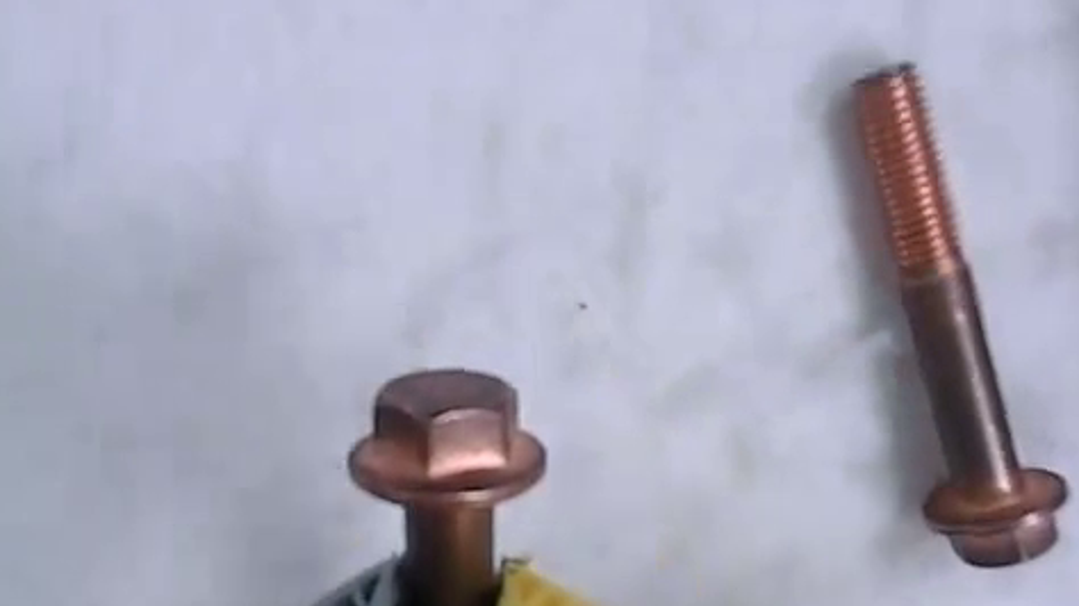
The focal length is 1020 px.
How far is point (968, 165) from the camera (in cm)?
14.8
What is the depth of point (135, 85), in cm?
14.3
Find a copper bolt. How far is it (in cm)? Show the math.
Location: (993, 506)
Opposite edges: (856, 114), (1017, 562)
Apparent span = √((1017 − 856)² + (562 − 114)²) = 476 px
True span ≈ 6.9 cm
Distance = focal length × true span ÷ apparent span = 1020 × 6.9 ÷ 476 = 14.8 cm
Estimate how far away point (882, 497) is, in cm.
16.2
